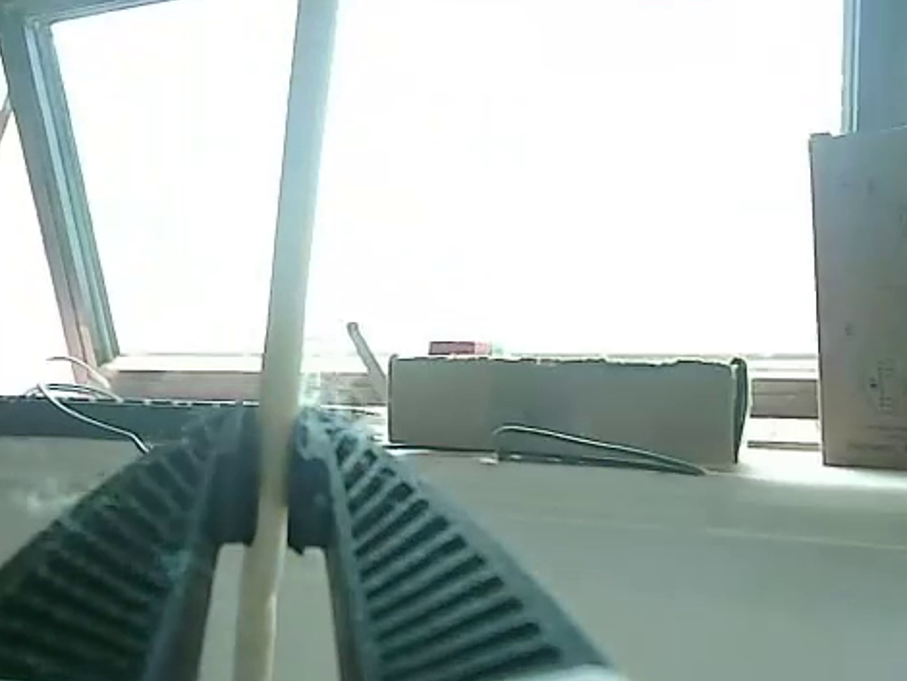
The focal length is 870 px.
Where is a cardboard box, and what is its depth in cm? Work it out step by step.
Pixel: (676, 406)
Edges: (390, 408), (745, 414)
Span in pixels = √((745 − 390)² + (414 − 408)²) = 355 px
Physical span ≈ 19.1 cm
Distance = focal length × physical span / span in pixels = 870 × 19.1 / 355 = 46.8 cm
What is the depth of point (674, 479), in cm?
44.8
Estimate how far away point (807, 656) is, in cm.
42.6
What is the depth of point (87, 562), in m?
0.094
